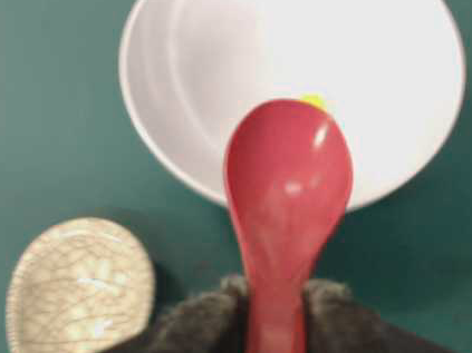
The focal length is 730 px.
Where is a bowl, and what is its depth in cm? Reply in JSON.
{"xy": [378, 57], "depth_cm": 37.4}
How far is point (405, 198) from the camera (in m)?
0.378
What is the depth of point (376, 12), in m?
0.365
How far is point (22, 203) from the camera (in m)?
0.368
